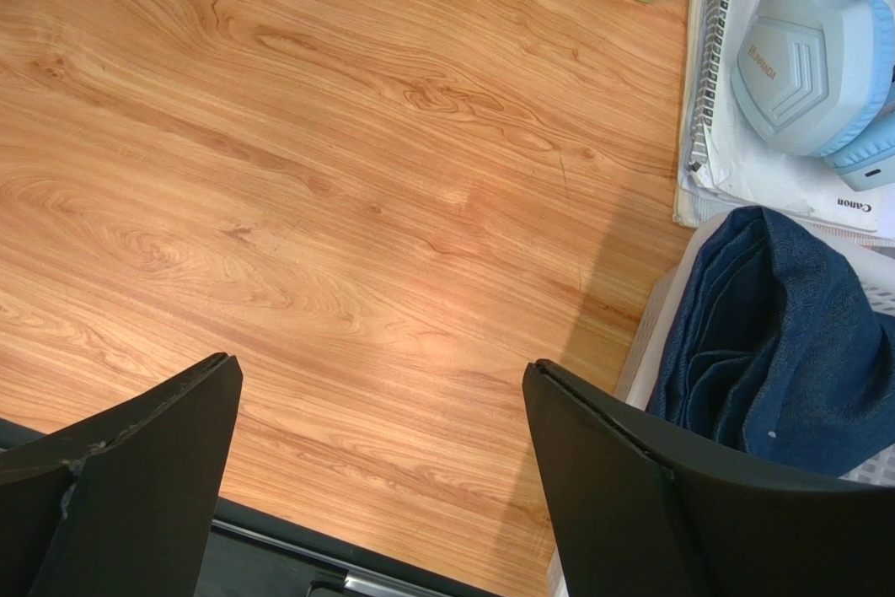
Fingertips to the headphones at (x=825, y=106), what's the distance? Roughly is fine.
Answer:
I'd put it at 40 cm.
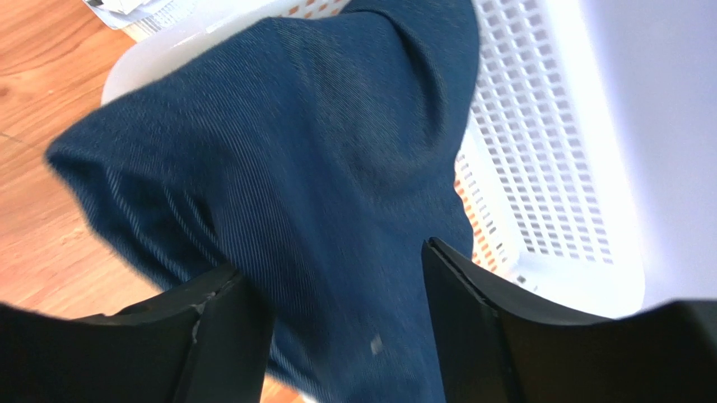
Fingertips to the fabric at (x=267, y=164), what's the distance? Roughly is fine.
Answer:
I'd put it at 5 cm.
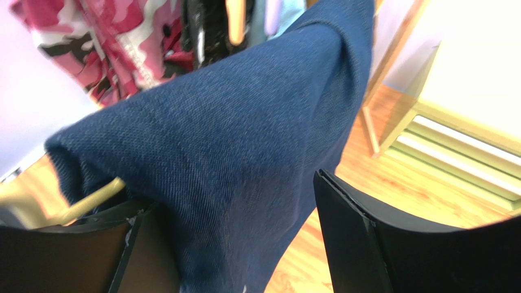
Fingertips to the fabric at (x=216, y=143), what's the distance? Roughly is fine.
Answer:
I'd put it at 5 cm.
